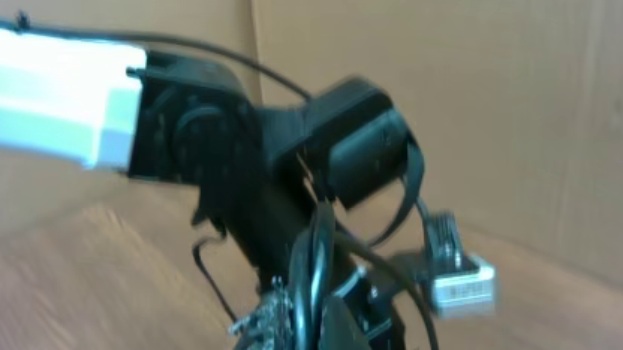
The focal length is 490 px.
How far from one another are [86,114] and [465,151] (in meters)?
0.617

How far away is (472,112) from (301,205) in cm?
50.2

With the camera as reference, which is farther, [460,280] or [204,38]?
[204,38]

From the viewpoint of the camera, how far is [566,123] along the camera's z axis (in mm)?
608

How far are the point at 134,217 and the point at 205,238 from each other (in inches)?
8.85

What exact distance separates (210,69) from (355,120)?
0.284 feet

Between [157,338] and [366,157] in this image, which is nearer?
[366,157]

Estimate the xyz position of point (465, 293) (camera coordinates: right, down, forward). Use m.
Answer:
(0.090, 0.070, 0.290)

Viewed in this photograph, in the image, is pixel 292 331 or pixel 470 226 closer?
pixel 292 331

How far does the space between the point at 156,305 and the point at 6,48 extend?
1.712 feet

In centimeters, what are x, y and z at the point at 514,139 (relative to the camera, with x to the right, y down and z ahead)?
(28.3, -4.9, 67.1)

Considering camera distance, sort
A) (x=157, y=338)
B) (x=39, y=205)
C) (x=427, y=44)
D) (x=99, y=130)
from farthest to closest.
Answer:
(x=39, y=205) > (x=427, y=44) > (x=157, y=338) > (x=99, y=130)

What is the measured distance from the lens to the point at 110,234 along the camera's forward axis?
86.0 cm

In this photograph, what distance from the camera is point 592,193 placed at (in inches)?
24.19

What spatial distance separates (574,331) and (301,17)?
27.19 inches

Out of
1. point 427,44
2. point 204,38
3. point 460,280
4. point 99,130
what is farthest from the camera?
point 204,38

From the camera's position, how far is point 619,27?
0.524m

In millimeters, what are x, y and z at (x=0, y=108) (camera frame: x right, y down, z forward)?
(-143, -31, 222)

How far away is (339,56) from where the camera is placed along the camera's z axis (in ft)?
2.914

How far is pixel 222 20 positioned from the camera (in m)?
1.078

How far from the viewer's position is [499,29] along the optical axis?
632 millimetres

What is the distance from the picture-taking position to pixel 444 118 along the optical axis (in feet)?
2.467

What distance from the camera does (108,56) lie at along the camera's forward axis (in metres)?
0.239
